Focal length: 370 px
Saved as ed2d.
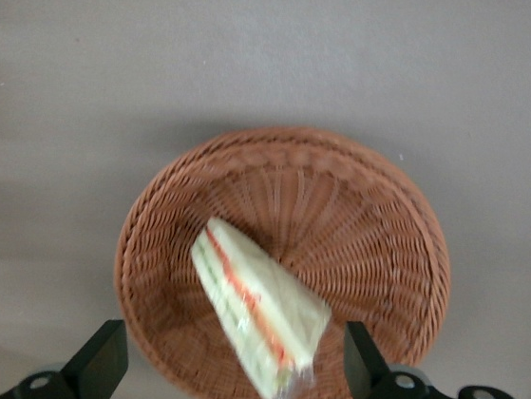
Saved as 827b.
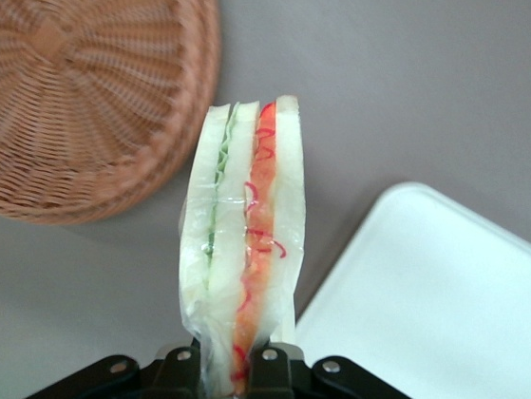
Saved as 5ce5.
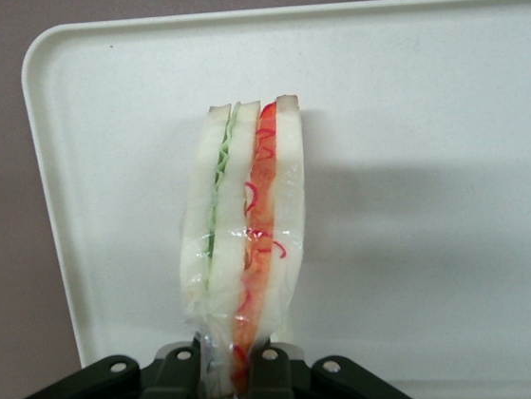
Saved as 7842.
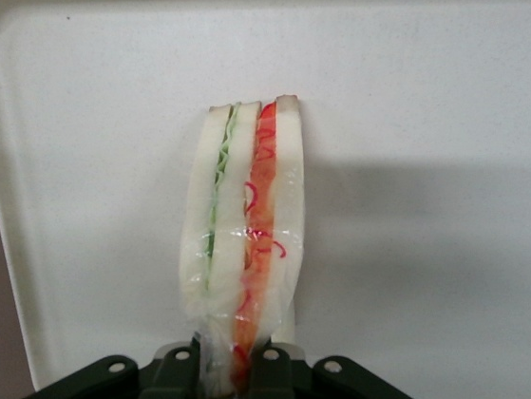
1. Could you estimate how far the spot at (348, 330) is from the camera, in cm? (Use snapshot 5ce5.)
~25.6 centimetres
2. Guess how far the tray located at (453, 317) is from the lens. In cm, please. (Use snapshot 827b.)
~37.5 centimetres
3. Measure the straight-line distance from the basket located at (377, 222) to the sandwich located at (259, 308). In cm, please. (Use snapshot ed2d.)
~14.1 centimetres
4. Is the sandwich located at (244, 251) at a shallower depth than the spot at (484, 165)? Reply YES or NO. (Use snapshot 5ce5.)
YES
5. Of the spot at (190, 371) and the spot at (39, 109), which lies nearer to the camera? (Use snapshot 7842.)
the spot at (190, 371)
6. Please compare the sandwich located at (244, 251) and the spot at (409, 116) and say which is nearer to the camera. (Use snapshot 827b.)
the sandwich located at (244, 251)
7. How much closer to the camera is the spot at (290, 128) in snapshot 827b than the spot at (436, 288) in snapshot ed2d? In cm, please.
13.0 centimetres
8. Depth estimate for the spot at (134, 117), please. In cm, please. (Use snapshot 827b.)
~32.2 centimetres
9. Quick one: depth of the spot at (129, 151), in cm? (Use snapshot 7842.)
~21.0 centimetres
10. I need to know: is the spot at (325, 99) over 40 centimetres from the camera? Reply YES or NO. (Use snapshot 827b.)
NO
